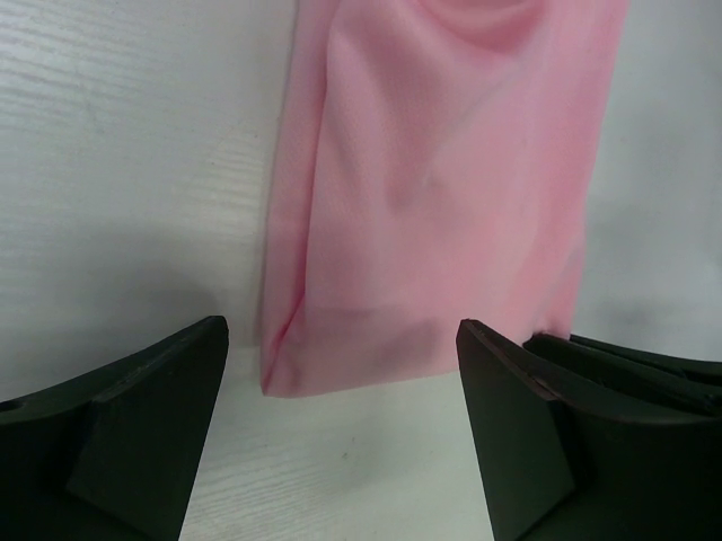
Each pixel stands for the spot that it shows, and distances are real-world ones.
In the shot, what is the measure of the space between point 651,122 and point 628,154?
0.032 meters

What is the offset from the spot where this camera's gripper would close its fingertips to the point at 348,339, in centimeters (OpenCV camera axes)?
(0.2, 0.6, 1.1)

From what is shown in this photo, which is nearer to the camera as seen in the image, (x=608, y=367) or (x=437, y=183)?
(x=437, y=183)

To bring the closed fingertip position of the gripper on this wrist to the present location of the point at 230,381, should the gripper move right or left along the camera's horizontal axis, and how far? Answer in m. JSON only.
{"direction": "left", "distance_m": 0.039}

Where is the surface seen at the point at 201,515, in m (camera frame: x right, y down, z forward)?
(-0.056, 0.087, 0.159)

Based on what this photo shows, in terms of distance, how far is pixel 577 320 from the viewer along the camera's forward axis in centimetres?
27.4

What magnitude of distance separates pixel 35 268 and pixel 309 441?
0.114 m

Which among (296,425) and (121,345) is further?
(296,425)

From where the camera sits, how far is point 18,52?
10.9cm

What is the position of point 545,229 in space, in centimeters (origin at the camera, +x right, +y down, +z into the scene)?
(9.0, -2.3, 20.8)

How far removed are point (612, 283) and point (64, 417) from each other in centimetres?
30.9

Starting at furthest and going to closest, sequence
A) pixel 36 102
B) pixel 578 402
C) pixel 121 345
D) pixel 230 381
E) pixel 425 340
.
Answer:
pixel 425 340 → pixel 230 381 → pixel 121 345 → pixel 36 102 → pixel 578 402

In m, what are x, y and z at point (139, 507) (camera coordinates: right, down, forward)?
(-0.046, 0.048, 0.091)

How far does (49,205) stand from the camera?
0.118 metres

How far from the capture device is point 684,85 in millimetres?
296

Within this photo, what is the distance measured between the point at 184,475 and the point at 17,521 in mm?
54

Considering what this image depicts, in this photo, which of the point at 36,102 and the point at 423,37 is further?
the point at 423,37

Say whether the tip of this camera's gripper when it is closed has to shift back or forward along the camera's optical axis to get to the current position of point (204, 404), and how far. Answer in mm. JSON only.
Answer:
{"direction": "back", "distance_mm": 20}

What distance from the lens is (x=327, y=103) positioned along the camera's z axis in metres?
0.143

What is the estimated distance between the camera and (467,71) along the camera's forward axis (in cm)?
15.6

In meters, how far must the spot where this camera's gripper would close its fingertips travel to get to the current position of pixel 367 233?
0.033

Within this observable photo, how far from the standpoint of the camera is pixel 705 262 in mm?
369

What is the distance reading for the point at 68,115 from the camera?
0.117m

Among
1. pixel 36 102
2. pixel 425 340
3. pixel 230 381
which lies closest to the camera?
pixel 36 102

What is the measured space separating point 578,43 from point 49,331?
9.45 inches

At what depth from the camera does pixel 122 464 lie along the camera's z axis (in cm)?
8.5

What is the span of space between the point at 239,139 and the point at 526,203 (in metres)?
0.126
